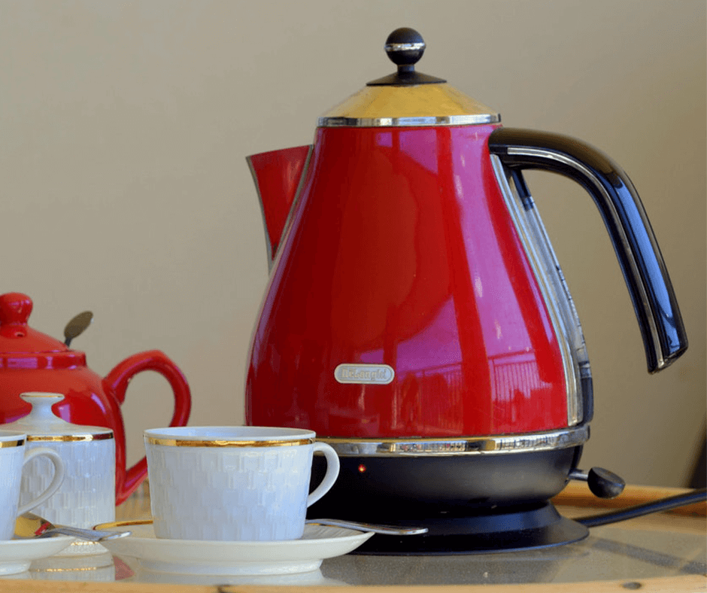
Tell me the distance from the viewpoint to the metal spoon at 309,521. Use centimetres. 82.6cm
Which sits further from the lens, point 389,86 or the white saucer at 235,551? Point 389,86
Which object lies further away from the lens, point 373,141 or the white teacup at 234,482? Point 373,141
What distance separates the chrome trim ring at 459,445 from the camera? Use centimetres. 85.2cm
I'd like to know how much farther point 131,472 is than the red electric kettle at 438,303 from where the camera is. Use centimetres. 14.7cm
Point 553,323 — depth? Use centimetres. 89.5cm
